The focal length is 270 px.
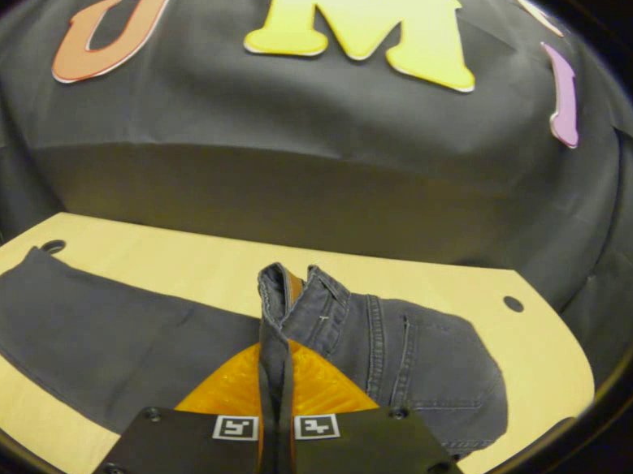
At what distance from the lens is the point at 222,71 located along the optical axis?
292mm

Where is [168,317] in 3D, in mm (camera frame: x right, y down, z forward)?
(-166, 107, 250)

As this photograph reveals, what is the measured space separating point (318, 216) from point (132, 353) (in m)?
0.356

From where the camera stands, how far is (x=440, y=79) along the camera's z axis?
30.4 cm

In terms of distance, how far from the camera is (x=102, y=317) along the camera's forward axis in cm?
21.3

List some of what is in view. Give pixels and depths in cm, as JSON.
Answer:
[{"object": "light wooden table", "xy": [207, 264], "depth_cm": 37.9}]

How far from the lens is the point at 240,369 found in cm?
10.1

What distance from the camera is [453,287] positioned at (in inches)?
16.71

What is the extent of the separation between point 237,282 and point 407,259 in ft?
1.090

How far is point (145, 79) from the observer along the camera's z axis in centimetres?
26.7

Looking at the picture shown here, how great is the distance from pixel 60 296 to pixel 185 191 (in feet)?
0.928

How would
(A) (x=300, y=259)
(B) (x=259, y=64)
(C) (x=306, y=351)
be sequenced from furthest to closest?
1. (A) (x=300, y=259)
2. (B) (x=259, y=64)
3. (C) (x=306, y=351)

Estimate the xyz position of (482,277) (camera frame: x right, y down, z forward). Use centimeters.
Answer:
(36.5, 9.6, 47.8)

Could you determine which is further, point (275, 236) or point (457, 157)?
point (275, 236)

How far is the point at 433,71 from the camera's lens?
0.977 feet

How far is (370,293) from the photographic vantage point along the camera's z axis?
1.234ft

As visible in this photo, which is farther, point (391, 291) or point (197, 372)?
point (391, 291)

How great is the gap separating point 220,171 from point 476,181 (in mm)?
443
